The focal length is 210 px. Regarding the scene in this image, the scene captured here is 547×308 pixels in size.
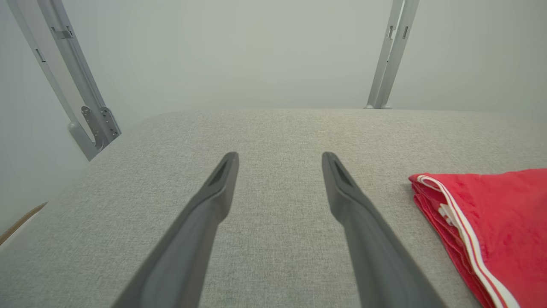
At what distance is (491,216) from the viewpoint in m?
0.187

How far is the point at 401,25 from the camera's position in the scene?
0.618 meters

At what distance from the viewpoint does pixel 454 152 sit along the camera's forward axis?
0.298 metres

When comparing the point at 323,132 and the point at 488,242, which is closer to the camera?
the point at 488,242

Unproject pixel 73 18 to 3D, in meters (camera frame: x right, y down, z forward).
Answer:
(-0.601, -0.386, 0.589)

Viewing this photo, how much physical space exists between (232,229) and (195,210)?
0.148m

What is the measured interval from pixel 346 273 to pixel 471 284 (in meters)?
0.102

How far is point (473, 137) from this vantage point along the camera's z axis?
1.105ft

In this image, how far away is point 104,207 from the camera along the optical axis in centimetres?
23.4

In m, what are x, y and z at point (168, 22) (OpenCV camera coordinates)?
(-0.311, -0.371, 0.607)

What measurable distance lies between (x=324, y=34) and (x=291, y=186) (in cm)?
56.3

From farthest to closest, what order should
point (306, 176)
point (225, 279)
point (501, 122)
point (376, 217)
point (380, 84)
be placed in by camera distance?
point (380, 84) → point (501, 122) → point (306, 176) → point (225, 279) → point (376, 217)

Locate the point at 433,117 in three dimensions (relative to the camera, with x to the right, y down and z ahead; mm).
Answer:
(321, -58, 409)

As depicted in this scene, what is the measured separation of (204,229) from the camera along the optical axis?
6.9 cm

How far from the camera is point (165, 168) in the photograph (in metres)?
0.283

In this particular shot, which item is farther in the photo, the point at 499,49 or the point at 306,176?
the point at 499,49

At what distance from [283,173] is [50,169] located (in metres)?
0.712

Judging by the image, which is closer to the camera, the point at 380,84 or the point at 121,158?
the point at 121,158

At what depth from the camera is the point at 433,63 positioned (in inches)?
26.85

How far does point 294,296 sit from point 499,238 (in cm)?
19.1

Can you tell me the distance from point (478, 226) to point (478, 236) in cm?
1.0

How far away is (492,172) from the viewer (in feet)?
0.860

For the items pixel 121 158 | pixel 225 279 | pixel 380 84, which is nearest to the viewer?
pixel 225 279
